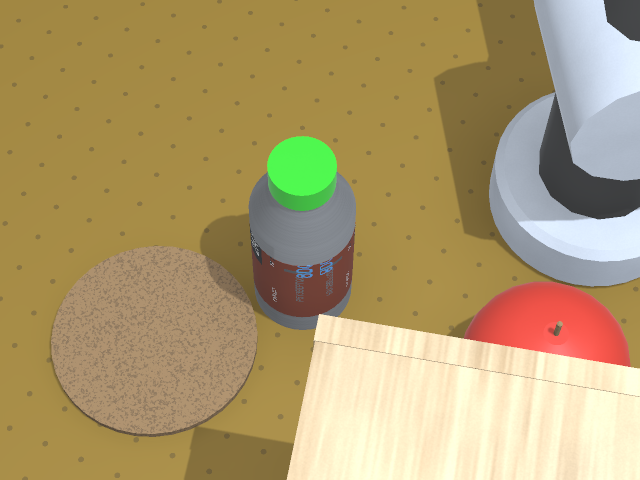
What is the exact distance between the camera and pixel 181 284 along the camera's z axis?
0.707 metres

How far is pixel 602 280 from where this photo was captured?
0.702 metres

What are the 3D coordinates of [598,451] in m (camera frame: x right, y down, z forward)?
(0.095, 0.072, 0.483)

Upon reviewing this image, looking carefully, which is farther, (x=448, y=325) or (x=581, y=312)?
(x=448, y=325)

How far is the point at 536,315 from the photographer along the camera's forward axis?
2.055 feet

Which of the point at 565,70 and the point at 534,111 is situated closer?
the point at 565,70

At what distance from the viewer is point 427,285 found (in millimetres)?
712

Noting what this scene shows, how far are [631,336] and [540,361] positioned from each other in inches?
8.47

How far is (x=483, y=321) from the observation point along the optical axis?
63.8 cm

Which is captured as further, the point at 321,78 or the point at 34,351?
the point at 321,78

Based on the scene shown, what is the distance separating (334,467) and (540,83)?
352 millimetres

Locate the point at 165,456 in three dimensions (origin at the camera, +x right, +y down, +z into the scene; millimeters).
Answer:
(-73, 102, 668)

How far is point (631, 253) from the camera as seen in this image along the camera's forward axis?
0.684 metres

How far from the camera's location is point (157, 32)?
78.5cm

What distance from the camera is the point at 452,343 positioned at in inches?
19.73

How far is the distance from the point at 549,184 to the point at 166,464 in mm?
229

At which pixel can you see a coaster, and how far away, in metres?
[154, 341], 0.692 metres

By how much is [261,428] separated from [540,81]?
0.818 feet
